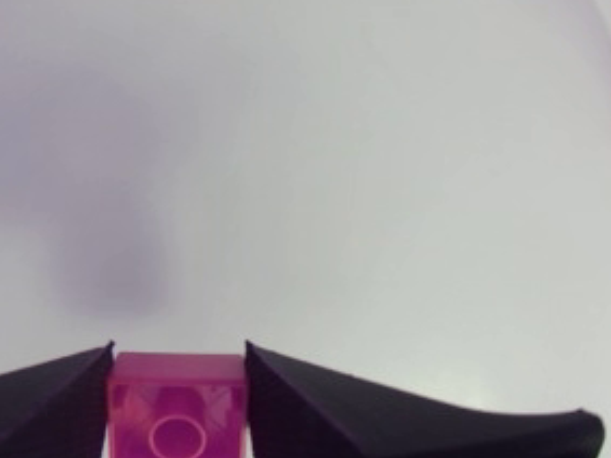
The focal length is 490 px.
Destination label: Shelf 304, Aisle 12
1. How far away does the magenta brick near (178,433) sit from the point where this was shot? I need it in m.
0.093
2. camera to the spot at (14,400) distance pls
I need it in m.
0.053
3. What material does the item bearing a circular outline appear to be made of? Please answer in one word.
Plastic
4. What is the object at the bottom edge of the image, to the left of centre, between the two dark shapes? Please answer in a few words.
A pink toy brick
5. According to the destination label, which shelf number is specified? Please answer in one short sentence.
The specified shelf number is 304.
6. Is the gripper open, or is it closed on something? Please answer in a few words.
Closed on an object
